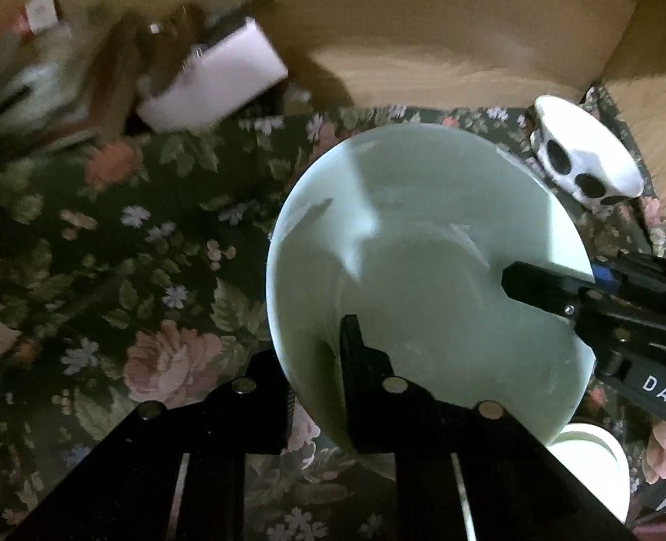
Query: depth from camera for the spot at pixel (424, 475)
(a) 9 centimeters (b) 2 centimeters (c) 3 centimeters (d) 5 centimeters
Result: (d) 5 centimeters
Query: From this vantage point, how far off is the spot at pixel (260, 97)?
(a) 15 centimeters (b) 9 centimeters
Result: (a) 15 centimeters
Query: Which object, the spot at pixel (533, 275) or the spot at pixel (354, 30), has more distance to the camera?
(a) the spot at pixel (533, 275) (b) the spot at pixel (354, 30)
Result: (b) the spot at pixel (354, 30)
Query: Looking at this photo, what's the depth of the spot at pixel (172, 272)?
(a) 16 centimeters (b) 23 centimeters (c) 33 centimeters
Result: (a) 16 centimeters
